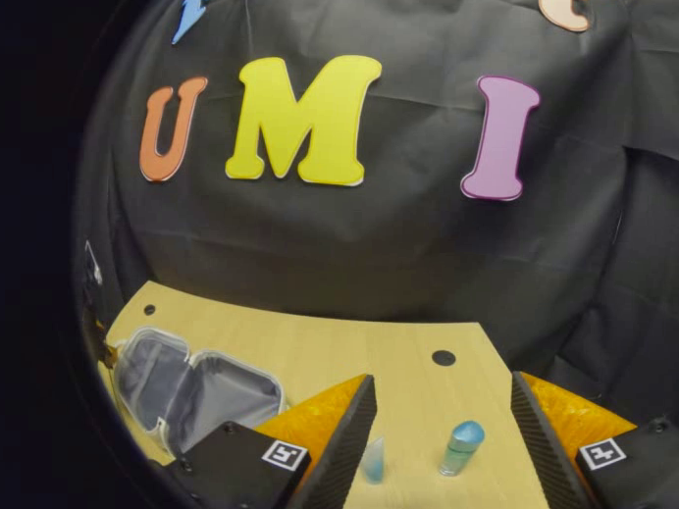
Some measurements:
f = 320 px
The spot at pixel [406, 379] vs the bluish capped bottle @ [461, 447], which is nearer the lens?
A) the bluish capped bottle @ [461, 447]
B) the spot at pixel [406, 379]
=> A)
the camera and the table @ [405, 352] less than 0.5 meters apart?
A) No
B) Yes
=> A)
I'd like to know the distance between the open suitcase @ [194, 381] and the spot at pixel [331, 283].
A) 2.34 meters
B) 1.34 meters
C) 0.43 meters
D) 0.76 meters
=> C)
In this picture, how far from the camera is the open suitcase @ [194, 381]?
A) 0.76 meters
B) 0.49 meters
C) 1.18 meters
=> B)
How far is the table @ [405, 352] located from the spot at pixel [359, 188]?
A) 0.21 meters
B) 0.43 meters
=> B)
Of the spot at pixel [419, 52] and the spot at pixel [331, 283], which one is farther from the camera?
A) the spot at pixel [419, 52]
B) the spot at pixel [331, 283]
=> B)
